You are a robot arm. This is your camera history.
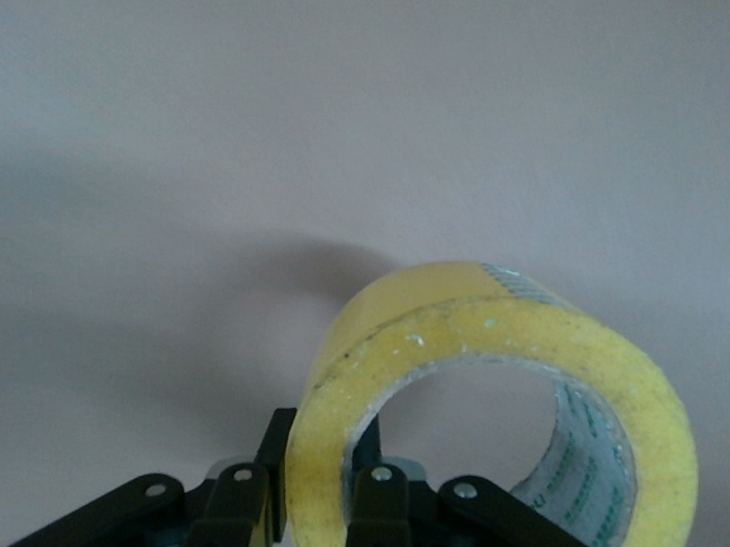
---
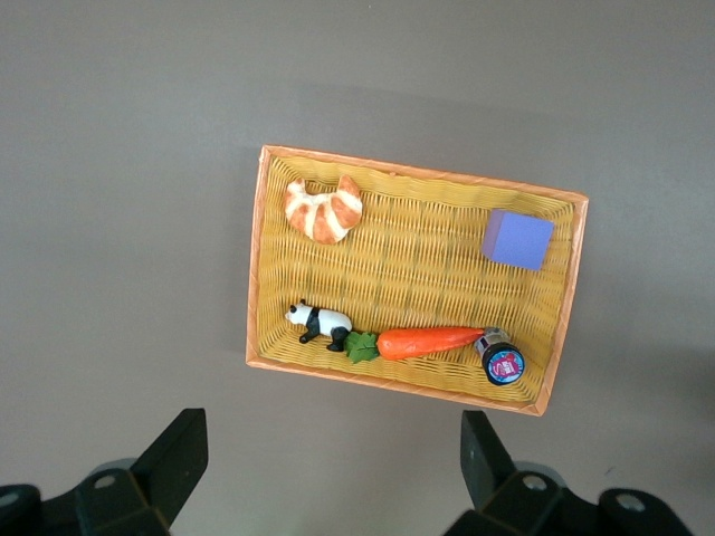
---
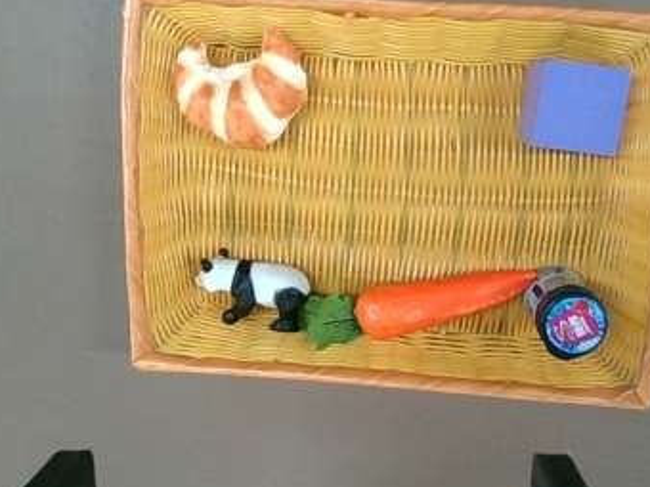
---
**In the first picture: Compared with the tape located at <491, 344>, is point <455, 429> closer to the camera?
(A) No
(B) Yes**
A

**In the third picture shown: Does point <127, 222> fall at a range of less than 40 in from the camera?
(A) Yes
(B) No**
A

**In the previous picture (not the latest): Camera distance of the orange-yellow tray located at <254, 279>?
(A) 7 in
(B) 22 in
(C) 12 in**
B

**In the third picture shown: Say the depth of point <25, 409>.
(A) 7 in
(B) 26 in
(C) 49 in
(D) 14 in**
B

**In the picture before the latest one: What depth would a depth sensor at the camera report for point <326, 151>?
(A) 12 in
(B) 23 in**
B

